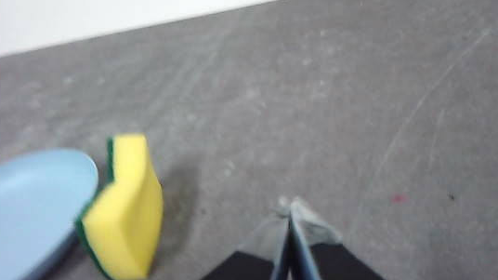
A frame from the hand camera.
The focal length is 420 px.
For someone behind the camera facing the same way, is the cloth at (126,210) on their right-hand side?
no

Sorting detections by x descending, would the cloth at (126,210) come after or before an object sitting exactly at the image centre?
after

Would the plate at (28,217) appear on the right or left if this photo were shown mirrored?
right

